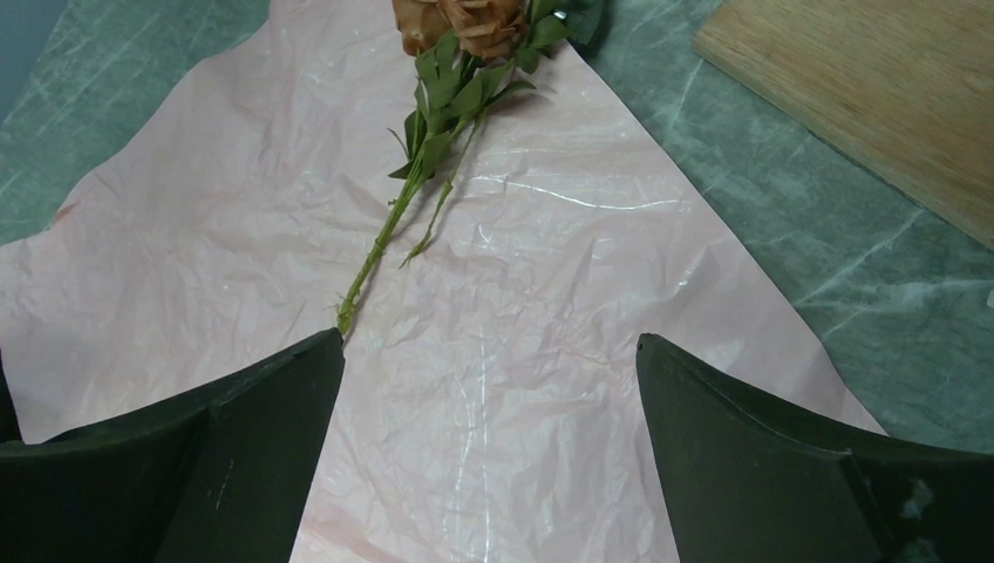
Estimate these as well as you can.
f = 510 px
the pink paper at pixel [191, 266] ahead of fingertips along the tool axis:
189mm
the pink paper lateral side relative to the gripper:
left
